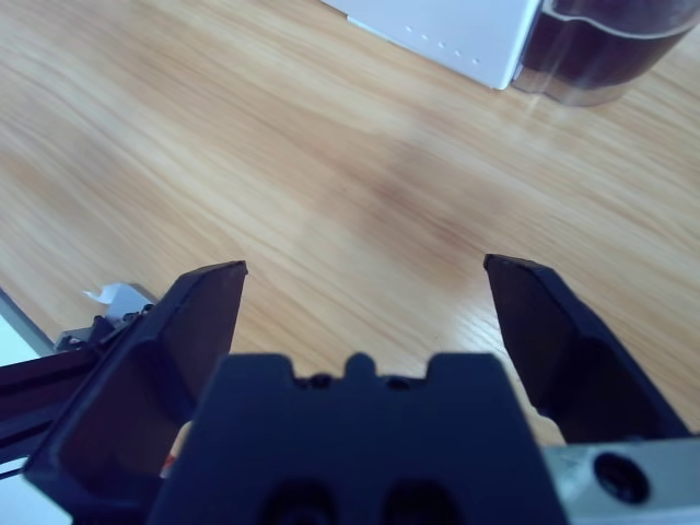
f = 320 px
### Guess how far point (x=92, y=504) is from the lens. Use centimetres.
Maybe 5.0 centimetres.

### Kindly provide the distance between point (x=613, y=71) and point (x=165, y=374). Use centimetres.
They're about 23.9 centimetres apart.

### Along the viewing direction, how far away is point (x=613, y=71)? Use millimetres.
I'd estimate 166 millimetres.

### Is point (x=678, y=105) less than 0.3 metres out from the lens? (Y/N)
Y

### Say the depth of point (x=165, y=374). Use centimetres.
Estimated at 7.7 centimetres.

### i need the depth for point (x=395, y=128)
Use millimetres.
It's roughly 231 millimetres from the lens.

